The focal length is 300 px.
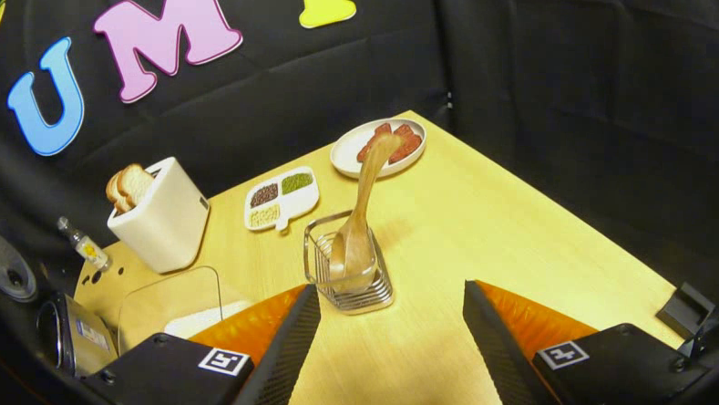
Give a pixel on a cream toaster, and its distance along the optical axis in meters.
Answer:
[159, 224], 0.427 meters

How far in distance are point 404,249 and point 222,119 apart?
0.581 meters

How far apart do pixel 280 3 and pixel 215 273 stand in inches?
27.64

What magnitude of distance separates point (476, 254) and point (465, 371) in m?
0.166

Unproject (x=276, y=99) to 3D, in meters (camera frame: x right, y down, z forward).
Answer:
(-0.221, -0.292, 0.690)

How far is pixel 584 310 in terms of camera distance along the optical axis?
0.222 m

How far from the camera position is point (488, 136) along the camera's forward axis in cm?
85.9

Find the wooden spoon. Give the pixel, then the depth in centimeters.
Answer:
(360, 208), 28.6 centimeters

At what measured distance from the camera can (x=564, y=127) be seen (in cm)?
61.4

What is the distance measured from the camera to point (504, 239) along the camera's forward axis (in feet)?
1.104

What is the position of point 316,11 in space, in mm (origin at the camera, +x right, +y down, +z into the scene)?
(-126, -546, 592)

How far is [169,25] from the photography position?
0.466m

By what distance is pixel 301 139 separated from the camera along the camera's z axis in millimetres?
777

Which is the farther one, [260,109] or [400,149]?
[260,109]

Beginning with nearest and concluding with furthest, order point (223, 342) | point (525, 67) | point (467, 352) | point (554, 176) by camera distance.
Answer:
point (223, 342) < point (467, 352) < point (525, 67) < point (554, 176)

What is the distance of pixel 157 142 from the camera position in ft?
2.018

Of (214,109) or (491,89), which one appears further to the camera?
(491,89)

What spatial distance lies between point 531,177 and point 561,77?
15.01 inches

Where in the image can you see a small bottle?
(80, 246)

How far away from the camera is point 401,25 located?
0.695 metres

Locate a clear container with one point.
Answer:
(167,299)

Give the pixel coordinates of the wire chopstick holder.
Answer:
[346,270]
